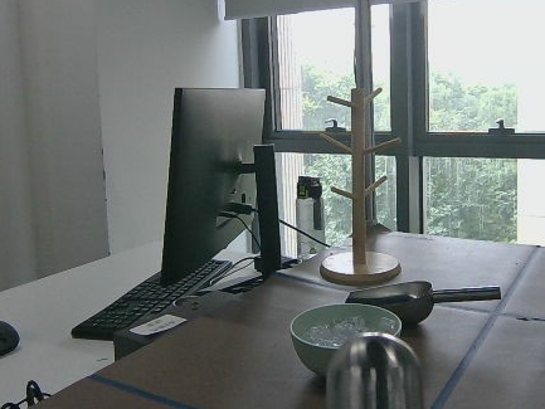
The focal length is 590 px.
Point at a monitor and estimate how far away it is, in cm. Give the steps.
Position in the image: (215, 121)
Edges: (207, 261), (220, 88)
Apparent span = √((220 − 207)² + (261 − 88)²) = 173 px
Actual span ≈ 31.7 cm
Distance = focal length × actual span / apparent span = 590 × 31.7 / 173 = 108.1 cm
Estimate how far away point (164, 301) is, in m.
1.20
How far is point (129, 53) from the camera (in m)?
2.42
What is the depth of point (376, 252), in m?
1.22
